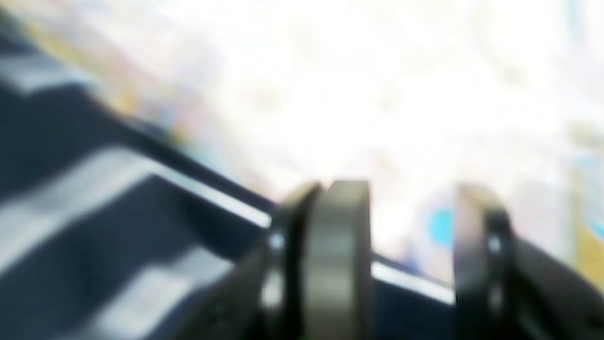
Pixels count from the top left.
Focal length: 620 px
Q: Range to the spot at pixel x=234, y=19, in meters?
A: ~0.177 m
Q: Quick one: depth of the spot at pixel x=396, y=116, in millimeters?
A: ~160 mm
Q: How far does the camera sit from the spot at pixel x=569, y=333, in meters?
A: ~0.072 m
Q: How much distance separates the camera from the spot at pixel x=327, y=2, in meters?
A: ~0.171 m
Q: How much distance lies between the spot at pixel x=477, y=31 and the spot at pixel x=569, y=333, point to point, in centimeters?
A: ~10.4 cm
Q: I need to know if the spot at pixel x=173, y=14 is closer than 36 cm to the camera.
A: yep
